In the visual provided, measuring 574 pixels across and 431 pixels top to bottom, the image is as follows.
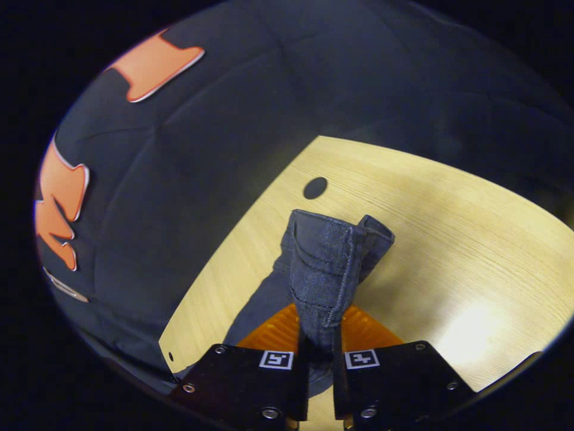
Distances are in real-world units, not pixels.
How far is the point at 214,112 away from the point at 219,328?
1.523ft

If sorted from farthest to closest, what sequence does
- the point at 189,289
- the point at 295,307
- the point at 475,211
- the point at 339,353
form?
the point at 189,289, the point at 475,211, the point at 295,307, the point at 339,353

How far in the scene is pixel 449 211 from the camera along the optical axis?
0.188 m

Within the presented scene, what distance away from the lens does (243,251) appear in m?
0.388

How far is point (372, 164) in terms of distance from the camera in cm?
31.9

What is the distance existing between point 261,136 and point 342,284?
37.3 cm

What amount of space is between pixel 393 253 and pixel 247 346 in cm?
20.8

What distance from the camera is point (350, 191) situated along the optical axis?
312 mm

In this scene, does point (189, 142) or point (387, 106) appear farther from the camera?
point (387, 106)

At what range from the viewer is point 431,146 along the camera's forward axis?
42.6cm

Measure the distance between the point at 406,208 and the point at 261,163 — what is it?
0.318 meters

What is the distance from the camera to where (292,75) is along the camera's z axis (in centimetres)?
30.8

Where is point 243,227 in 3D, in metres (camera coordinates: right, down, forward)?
(-0.103, 0.032, 0.438)

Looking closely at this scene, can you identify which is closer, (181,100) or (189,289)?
(181,100)

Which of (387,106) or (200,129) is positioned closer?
(200,129)

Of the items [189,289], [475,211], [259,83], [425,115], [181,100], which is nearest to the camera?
[475,211]

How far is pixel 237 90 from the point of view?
27.4cm

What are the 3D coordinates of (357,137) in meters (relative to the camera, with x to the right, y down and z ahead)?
(0.200, -0.265, 0.495)

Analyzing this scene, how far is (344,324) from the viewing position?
3.86 inches

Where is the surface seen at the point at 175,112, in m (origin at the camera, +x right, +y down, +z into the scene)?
(-0.200, -0.196, 0.241)

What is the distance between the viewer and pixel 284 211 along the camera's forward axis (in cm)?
38.1

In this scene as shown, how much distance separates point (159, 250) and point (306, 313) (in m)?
0.409

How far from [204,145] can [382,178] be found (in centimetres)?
32.4
